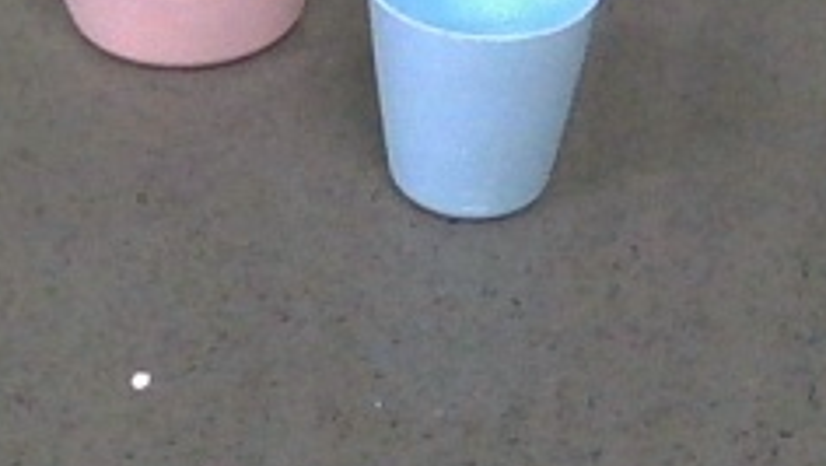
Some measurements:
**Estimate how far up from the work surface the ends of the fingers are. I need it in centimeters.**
23.3

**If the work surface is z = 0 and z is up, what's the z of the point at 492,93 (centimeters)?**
5.8

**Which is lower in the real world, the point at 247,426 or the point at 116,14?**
point at 247,426

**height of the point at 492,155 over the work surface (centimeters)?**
3.1

